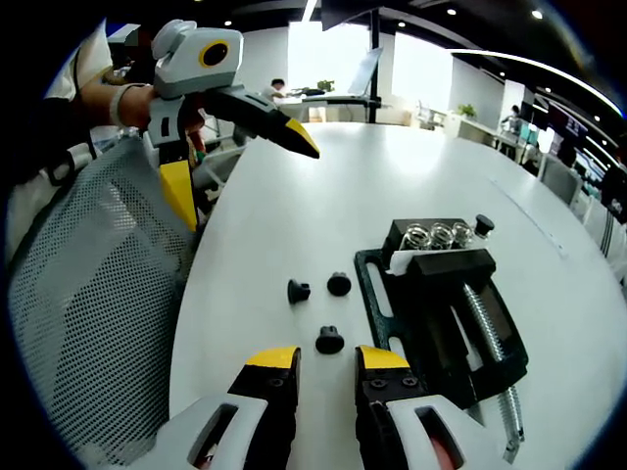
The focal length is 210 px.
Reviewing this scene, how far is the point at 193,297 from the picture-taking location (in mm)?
158

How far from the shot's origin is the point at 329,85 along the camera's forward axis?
2.56 metres

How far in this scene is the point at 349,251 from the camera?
7.82 inches

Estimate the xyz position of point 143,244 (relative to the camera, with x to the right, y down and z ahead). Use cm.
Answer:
(-19.8, -0.4, 16.7)

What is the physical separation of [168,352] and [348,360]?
169mm

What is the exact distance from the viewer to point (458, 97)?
275.4 cm

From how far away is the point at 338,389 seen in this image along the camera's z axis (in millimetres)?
111

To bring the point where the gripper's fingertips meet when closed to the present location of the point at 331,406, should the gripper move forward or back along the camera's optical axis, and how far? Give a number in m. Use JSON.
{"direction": "back", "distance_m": 0.023}

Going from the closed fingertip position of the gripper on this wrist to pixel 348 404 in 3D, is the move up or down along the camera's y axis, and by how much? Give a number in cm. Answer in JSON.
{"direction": "down", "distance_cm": 3.7}

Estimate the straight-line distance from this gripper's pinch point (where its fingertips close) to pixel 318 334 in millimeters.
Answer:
16

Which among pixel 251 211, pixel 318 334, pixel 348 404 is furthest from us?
pixel 251 211

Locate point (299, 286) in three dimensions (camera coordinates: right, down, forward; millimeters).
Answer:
(-17, 29, 153)

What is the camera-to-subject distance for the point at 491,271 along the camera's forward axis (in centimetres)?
12.9

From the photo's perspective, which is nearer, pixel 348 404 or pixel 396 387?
pixel 396 387

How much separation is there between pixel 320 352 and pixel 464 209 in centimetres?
28.6

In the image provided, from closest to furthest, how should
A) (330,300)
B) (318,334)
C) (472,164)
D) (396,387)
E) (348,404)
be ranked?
(396,387) < (348,404) < (318,334) < (330,300) < (472,164)

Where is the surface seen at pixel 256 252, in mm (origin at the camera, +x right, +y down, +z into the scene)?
(-65, 4, 198)

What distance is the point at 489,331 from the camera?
0.303 feet

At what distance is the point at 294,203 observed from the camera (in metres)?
0.26

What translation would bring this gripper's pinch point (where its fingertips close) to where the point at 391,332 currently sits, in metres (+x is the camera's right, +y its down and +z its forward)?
(0.045, -0.001, 0.009)

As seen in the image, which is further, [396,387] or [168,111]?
[168,111]

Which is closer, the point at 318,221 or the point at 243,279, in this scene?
the point at 243,279

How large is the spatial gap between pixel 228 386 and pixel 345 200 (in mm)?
240

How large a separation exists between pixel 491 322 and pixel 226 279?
0.21 metres

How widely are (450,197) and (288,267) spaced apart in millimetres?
273

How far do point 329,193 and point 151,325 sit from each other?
0.27 m

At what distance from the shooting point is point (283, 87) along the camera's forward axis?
267.3 cm
